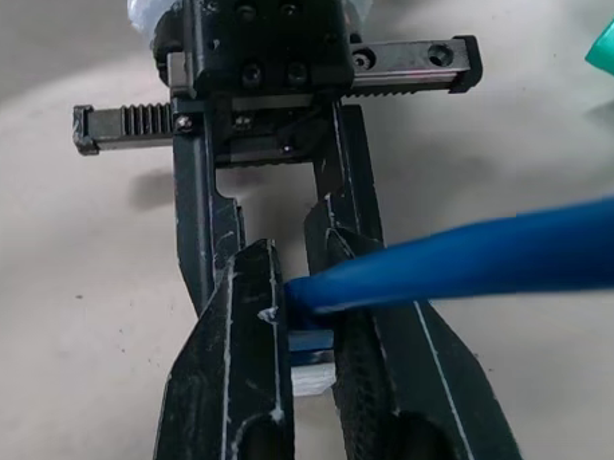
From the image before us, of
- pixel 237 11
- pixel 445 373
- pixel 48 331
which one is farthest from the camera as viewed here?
pixel 48 331

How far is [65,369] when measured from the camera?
0.134 m

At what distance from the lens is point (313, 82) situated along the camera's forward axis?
0.109 meters

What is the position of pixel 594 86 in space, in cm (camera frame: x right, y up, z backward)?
(9.3, 4.7, -17.9)

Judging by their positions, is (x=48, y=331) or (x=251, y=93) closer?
(x=251, y=93)

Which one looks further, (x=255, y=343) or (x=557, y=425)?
(x=557, y=425)

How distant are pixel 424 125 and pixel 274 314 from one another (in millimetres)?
114

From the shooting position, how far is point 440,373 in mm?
65

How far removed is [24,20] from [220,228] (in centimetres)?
14.9

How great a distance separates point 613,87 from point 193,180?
143 millimetres

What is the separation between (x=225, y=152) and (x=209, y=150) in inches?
0.68

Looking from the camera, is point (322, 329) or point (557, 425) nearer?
point (322, 329)

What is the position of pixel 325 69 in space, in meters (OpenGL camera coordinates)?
(0.004, 0.034, -0.110)

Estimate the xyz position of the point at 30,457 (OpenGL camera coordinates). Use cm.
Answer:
(-6.7, -5.5, -12.5)

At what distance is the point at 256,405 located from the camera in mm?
60

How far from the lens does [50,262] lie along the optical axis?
0.148 meters

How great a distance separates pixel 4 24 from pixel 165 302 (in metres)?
0.141

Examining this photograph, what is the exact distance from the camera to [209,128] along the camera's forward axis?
0.117 metres

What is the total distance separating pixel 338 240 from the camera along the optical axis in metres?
0.089

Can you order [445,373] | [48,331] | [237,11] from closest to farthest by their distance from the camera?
[445,373], [237,11], [48,331]

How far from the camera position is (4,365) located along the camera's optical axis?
0.134m

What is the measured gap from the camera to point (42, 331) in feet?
0.455

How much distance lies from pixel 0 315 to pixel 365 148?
10.8 centimetres
